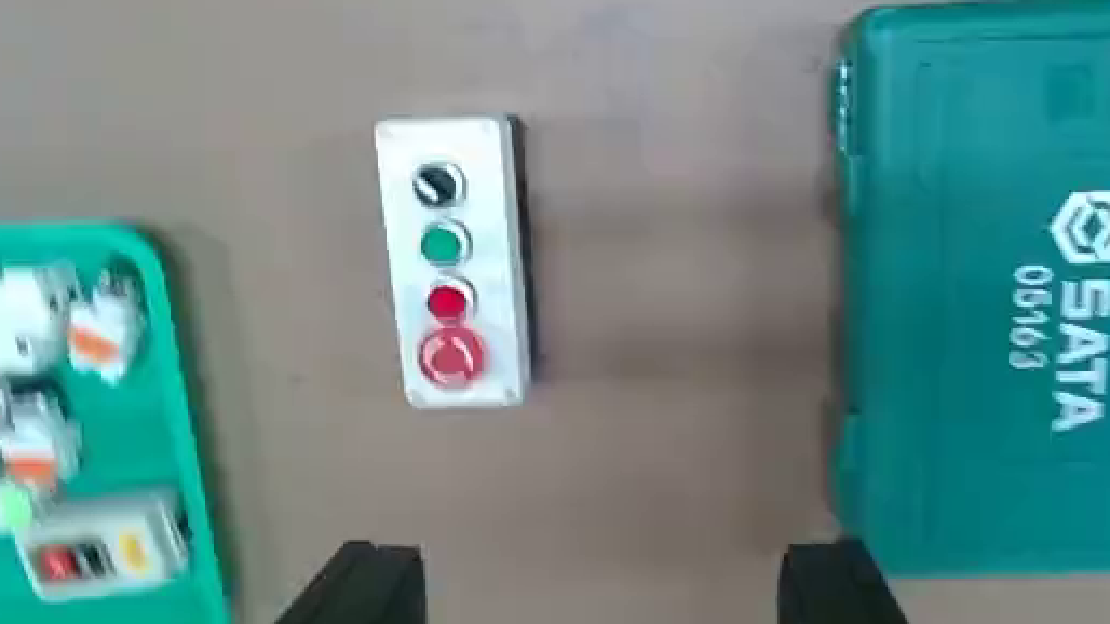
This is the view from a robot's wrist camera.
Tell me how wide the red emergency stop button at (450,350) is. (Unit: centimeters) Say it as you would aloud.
Four centimetres

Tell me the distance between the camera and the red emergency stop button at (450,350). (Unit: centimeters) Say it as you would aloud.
Forty-eight centimetres

